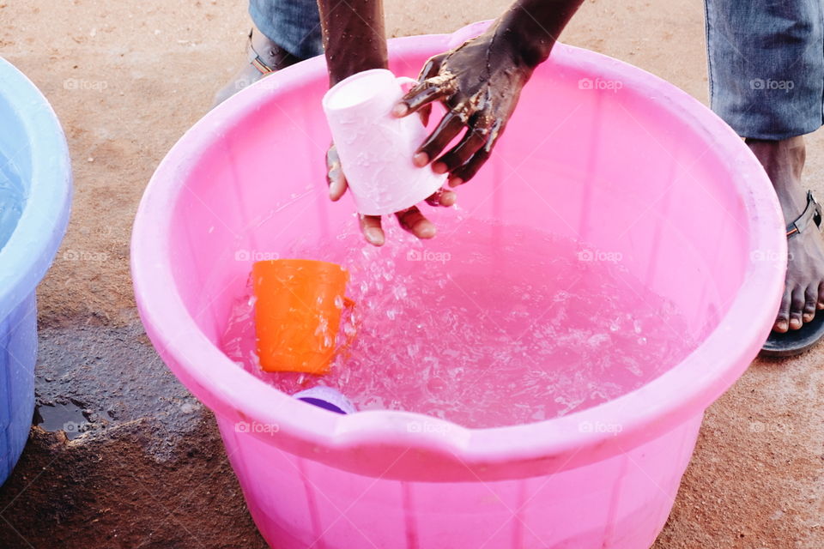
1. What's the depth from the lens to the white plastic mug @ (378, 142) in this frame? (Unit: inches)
37.8 in
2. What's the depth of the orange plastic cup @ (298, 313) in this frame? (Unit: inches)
45.8 in
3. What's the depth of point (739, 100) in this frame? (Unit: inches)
49.7 in
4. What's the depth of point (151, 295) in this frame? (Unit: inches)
37.1 in
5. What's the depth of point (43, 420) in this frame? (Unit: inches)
48.0 in
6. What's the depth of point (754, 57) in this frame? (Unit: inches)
48.3 in
